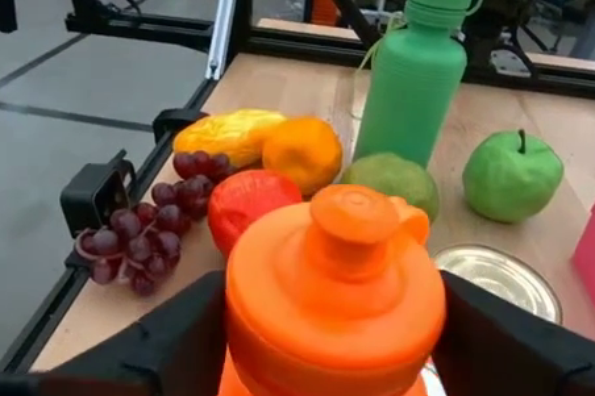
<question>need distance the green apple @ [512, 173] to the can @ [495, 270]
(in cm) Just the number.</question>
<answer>10.7</answer>
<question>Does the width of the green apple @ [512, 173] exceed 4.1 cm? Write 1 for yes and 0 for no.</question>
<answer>1</answer>
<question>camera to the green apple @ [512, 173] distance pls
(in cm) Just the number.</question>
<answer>34.9</answer>
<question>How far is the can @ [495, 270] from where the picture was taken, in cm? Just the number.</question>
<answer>28.5</answer>
